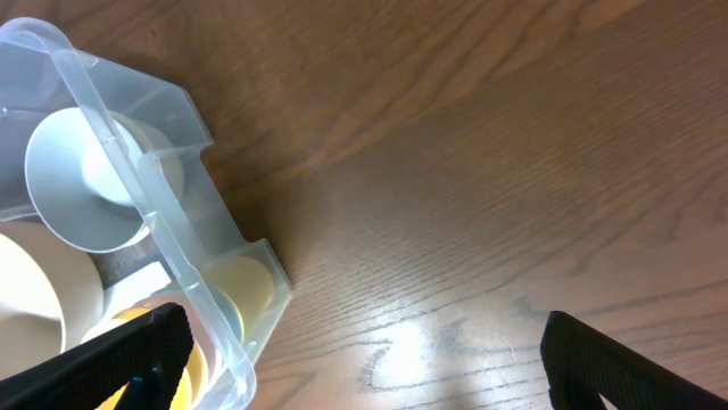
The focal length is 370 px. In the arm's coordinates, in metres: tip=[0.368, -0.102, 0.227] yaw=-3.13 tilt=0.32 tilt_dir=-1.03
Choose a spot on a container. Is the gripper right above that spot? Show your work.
Container: pixel (41, 64)
Going straight down, the gripper lands at: (406, 201)
Offset right in the image: about -0.248 m
Offset up in the image: about 0.104 m
Image right, in the arm's axes = (cos(yaw), sin(yaw)) = (cos(-3.13), sin(-3.13)) = (-1.000, -0.012)
Image up, in the arm's axes = (-sin(yaw), cos(yaw)) = (0.012, -1.000)
Move = offset right * image right + offset up * image up = -0.248 * (-1.000, -0.012) + 0.104 * (0.012, -1.000) = (0.249, -0.101) m
New position = tip + move = (0.368, -0.102) + (0.249, -0.101) = (0.617, -0.203) m
Distance to move = sqrt(0.249^2 + (-0.101)^2) = 0.269 m
Lined up (within 0.02 m)? 0.269 >= 0.02, so no
